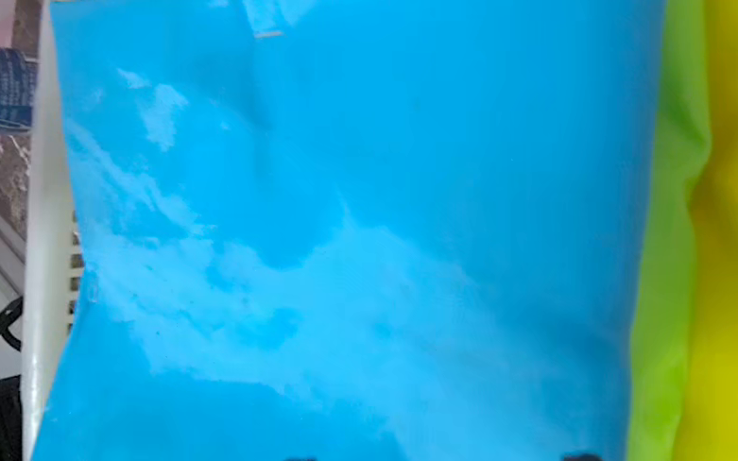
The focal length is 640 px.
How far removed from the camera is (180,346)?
8.73 inches

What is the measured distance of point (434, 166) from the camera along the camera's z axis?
14.2 cm

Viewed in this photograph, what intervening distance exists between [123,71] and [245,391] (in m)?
0.105

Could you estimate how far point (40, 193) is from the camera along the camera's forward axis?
0.306m

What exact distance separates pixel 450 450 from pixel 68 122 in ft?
0.600

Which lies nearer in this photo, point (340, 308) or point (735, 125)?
point (735, 125)

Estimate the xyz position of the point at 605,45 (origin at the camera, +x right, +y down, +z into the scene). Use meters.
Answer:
(0.045, -0.033, 0.115)

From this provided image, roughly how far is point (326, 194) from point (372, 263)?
22mm

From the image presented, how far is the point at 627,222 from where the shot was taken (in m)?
0.120

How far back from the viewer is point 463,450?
14.5 cm

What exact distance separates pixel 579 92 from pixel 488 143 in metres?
0.022

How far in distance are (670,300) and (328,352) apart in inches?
3.38

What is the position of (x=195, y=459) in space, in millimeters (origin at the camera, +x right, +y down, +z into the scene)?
(-51, 62, 209)

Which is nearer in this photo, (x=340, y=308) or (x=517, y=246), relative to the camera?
(x=517, y=246)

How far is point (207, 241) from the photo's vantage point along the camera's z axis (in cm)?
20.3

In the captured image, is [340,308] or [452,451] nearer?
[452,451]

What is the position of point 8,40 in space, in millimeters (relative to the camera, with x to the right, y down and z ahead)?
(-361, -184, 660)

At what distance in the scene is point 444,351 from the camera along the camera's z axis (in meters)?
0.147

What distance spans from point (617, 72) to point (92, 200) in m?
0.198

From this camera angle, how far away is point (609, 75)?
115 millimetres

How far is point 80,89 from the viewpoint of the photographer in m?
0.235
